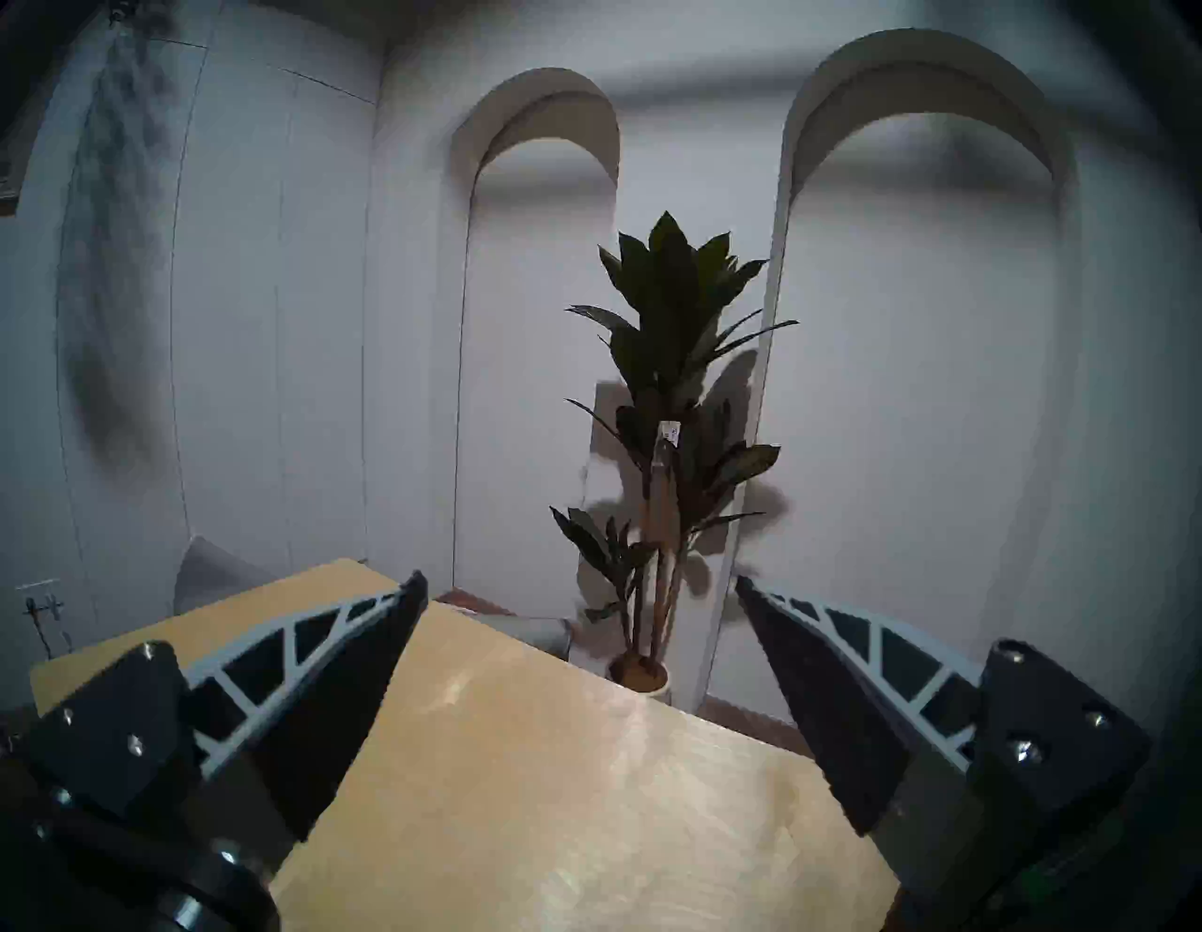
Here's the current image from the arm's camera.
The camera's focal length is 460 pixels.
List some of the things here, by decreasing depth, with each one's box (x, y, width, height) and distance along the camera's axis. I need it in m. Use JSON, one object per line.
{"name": "plant pot", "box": [607, 653, 63, 52], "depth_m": 1.455}
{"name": "grey chair", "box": [173, 535, 399, 125], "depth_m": 1.444}
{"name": "green potted plant", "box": [552, 212, 245, 486], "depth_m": 1.281}

